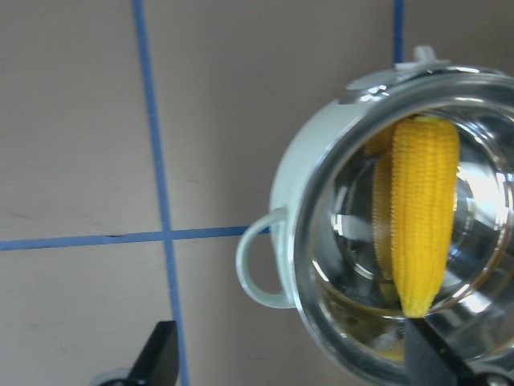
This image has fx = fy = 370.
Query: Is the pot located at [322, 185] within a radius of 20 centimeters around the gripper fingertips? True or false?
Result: True
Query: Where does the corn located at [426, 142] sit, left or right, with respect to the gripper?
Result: Right
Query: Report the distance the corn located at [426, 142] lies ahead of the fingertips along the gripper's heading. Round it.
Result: 0.13 meters
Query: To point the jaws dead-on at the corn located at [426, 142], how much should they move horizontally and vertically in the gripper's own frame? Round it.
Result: 0.12 meters right and 0.08 meters up
